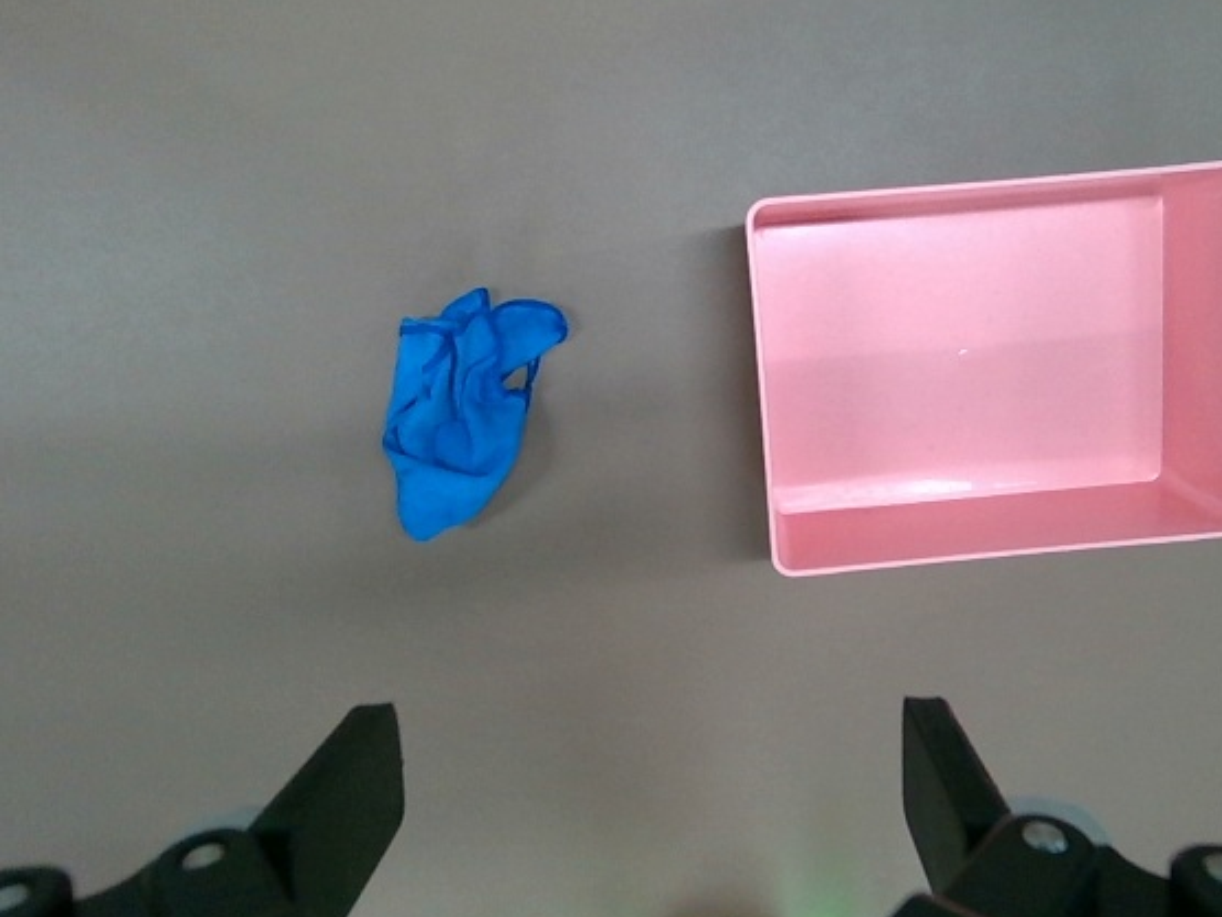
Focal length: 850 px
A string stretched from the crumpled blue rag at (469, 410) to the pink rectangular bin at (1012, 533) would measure 38.1 cm.
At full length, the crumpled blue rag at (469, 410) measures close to 16.9 cm.
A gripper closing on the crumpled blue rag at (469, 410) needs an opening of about 9.6 cm.
